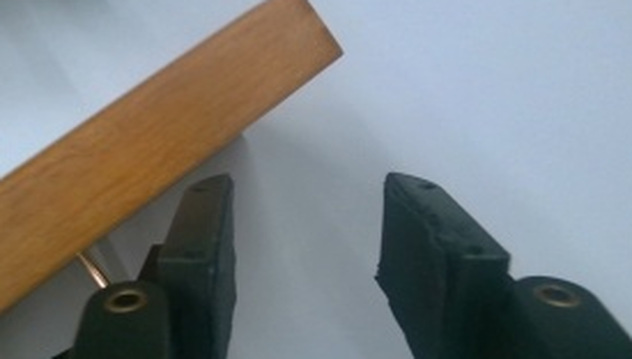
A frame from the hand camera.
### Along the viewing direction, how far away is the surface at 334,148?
Around 22.8 cm.

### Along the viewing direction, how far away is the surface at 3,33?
Around 23.8 cm.

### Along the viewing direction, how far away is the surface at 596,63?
Around 25.5 cm.

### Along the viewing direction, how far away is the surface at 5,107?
Around 22.2 cm.

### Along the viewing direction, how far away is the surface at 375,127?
Around 23.3 cm.

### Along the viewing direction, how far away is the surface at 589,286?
Around 21.2 cm.

